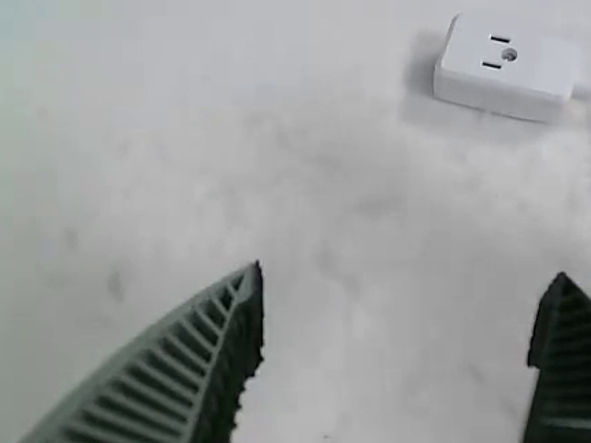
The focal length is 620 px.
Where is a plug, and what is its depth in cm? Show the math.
Location: (500, 69)
Edges: (505, 115), (525, 29)
Size in pixels = √((525 - 505)² + (115 - 29)²) = 88 px
True size ≈ 3.3 cm
Depth = focal length · true size / size in pixels = 620 · 3.3 / 88 = 23.2 cm
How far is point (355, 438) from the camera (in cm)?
19.7
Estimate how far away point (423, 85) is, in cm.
25.2
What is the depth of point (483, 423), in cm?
19.4
